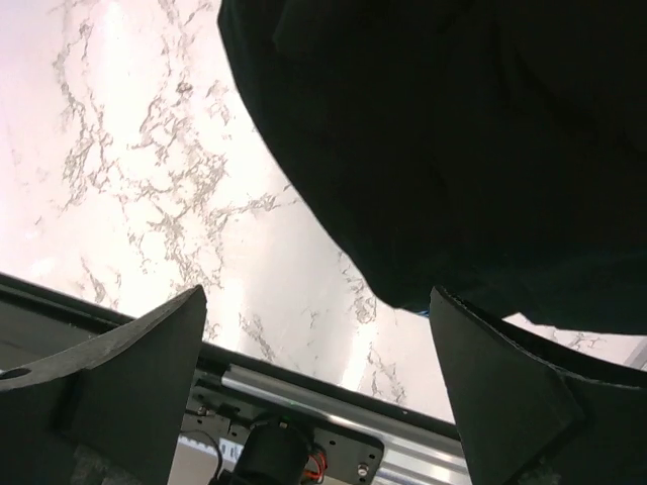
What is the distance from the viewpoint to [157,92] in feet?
0.918

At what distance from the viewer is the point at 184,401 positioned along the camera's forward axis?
126 millimetres

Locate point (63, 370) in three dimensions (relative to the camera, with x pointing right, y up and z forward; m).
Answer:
(-0.050, -0.025, 0.076)

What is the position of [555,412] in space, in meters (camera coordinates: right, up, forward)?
(0.042, -0.030, 0.070)

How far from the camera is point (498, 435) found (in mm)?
92

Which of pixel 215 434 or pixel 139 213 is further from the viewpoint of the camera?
pixel 215 434

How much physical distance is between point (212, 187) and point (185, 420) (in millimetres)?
277

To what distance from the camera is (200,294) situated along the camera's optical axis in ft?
0.468

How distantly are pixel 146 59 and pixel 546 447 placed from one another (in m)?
0.305

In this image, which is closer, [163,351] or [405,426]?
[163,351]

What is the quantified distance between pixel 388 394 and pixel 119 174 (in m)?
0.297

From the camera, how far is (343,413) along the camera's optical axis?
14.57 inches

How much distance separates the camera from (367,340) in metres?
0.332

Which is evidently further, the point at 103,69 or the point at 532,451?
the point at 103,69

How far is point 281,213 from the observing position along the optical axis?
0.980 ft

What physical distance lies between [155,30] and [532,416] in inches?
11.67

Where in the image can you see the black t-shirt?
(455, 131)

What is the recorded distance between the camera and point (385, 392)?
354mm
